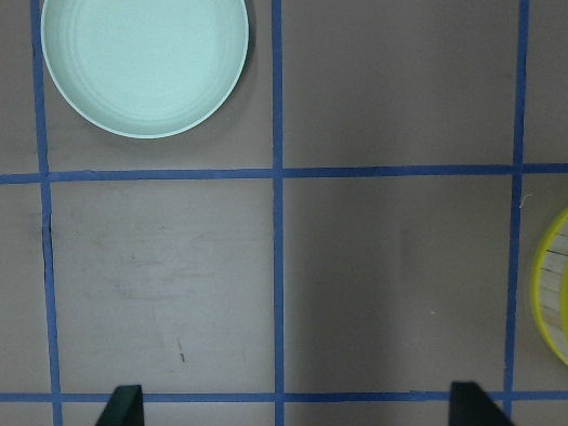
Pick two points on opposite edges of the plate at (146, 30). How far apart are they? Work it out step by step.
Actual span: about 19.6 cm
Edges: (42, 46), (247, 46)
Span in the image = 247 - 42 = 205 px
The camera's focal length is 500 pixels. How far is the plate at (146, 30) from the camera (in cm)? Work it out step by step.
Depth = focal length * actual span / span in the image = 500 * 19.6 / 205 = 47.8 cm
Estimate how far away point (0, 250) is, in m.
0.528
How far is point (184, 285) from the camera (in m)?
0.527
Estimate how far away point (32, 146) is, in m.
0.516
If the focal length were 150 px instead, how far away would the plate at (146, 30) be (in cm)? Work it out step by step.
Depth = focal length * actual span / span in the image = 150 * 19.6 / 205 = 14.3 cm
